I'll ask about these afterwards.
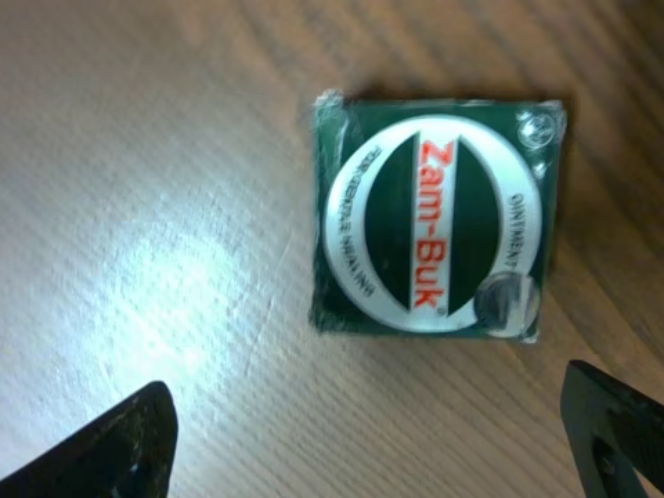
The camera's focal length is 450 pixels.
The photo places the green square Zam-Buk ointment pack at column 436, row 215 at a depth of 122 mm.
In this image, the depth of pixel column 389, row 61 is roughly 131 mm.
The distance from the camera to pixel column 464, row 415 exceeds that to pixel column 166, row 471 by 63 mm.
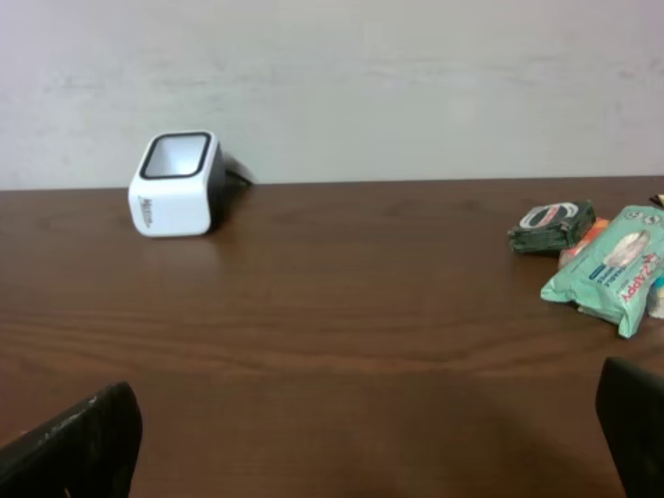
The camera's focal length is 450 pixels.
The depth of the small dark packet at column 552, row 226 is 404 mm.
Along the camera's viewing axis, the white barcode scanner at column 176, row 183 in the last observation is 487 mm out.
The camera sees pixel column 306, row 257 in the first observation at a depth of 146 mm.
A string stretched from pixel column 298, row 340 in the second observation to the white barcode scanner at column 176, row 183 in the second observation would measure 238 mm.
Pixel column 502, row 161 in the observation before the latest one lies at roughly 118 mm from the camera.
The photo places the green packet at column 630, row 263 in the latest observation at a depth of 336 mm.
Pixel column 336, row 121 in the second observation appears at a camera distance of 567 mm.
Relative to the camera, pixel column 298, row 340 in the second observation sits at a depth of 358 mm.
